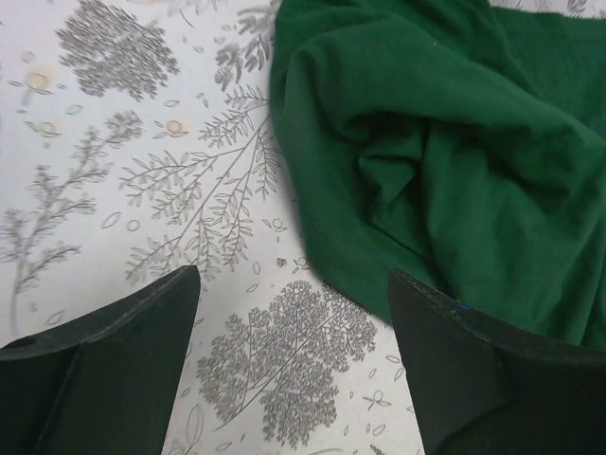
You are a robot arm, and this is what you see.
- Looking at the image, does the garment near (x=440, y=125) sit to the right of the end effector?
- yes
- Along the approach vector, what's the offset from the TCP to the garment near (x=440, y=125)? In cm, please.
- 11.0 cm
